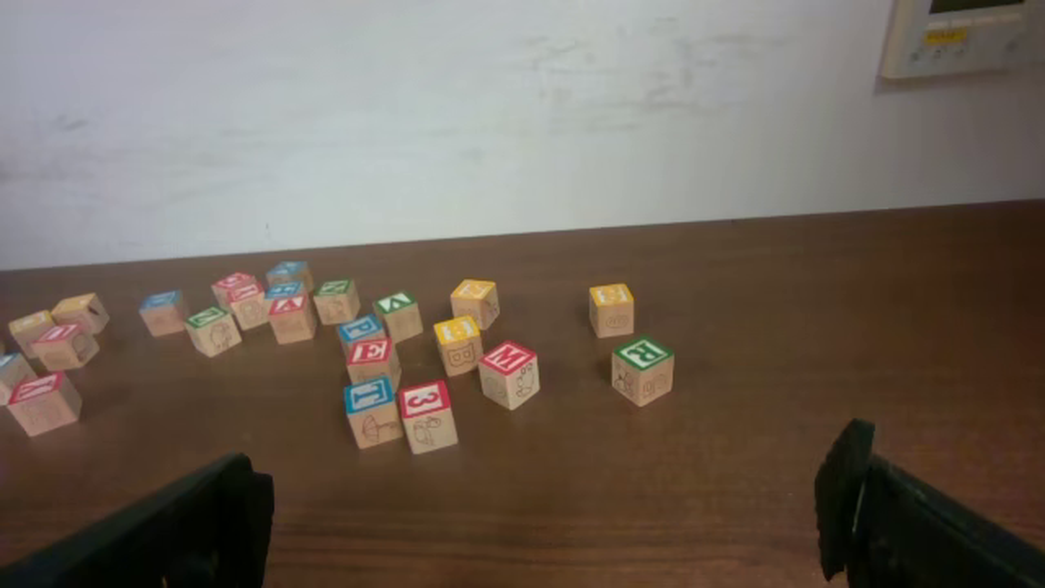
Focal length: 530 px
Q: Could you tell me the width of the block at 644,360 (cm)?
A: ~4.4 centimeters.
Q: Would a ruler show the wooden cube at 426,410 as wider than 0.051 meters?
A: No.
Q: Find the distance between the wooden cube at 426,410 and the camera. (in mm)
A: ~328 millimeters.
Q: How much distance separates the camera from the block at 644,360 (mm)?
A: ~347 millimeters.
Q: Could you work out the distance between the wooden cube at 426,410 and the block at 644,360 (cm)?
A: ~14.3 centimeters.
